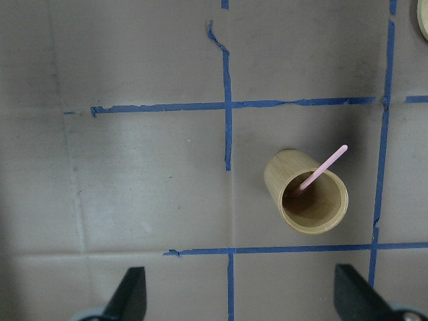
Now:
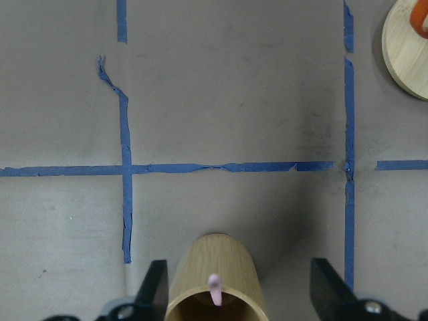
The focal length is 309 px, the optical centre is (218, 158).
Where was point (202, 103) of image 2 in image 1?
[283, 55]
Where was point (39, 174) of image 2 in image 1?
[165, 110]
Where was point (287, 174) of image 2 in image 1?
[342, 106]
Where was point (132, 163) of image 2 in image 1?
[232, 100]
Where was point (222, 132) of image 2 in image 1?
[297, 76]
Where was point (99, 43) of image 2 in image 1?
[207, 10]
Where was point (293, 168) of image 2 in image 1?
[347, 102]
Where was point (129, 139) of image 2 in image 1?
[230, 83]
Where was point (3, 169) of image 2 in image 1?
[139, 106]
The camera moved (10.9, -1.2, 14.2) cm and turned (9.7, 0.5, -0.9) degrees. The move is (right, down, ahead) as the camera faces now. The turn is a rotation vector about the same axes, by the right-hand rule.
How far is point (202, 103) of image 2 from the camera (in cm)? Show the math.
In image 1: (283, 55)
Lens distortion: small
Without the rotation = (283, 55) rotated by (-9.7, -0.5, 0.9) degrees = (279, 112)
Disparity in x = 279 − 202 = 77 px
Pixels from centre = 279 − 218 = 61 px
Depth = (focal length × move right − pixels from centre × move ahead) / disparity = (309 × 10.9 − 61 × 14.2) / 77 = (3368.1 − 866.2) / 77 = 2501.9 / 77 = 32.5 cm
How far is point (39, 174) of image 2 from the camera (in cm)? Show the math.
In image 1: (165, 110)
Lens distortion: small
Without the rotation = (165, 110) rotated by (-9.7, -0.5, 0.9) degrees = (163, 162)
Disparity in x = 163 − 39 = 124 px
Pixels from centre = 163 − 218 = -55 px
Depth = (focal length × move right − pixels from centre × move ahead) / disparity = (309 × 10.9 − (-55) × 14.2) / 124 = (3368.1 − (-781)) / 124 = 4149.1 / 124 = 33.5 cm
